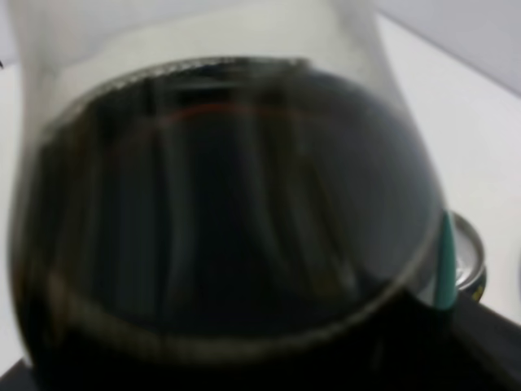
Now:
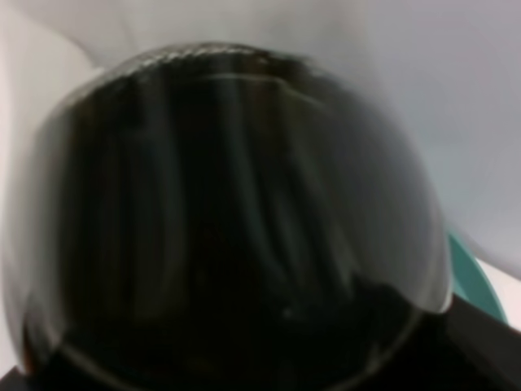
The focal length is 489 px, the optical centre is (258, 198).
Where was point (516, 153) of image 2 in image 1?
out of view
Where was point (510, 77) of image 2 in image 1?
out of view
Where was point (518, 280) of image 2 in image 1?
out of view
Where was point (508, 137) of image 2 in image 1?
out of view
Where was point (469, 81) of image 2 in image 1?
out of view
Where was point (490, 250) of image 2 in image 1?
out of view
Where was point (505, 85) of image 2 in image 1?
out of view
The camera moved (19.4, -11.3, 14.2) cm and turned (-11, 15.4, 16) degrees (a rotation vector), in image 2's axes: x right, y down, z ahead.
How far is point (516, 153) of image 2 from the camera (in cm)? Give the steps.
In image 1: out of view, so can't triangulate
Depth ≈ 27.6 cm
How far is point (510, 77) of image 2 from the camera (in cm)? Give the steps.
In image 1: out of view, so can't triangulate
Depth ≈ 27.7 cm
